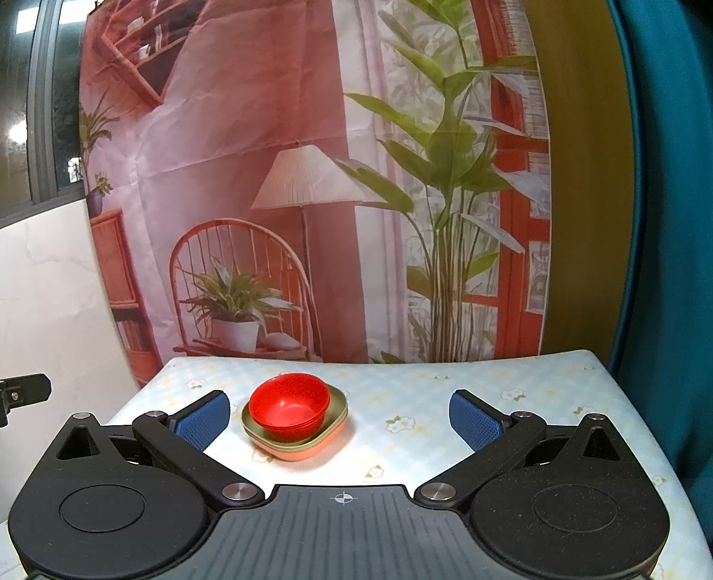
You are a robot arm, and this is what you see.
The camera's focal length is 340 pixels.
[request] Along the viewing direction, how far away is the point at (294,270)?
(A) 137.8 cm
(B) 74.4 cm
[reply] (B)
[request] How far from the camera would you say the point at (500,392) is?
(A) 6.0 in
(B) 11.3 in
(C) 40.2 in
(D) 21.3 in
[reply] (D)
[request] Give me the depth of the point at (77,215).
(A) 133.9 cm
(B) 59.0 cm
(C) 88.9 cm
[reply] (C)
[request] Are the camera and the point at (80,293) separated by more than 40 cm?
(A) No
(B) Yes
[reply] (B)
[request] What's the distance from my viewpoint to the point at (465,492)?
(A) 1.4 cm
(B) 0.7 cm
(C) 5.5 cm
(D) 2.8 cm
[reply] (C)
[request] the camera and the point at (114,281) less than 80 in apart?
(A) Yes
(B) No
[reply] (A)
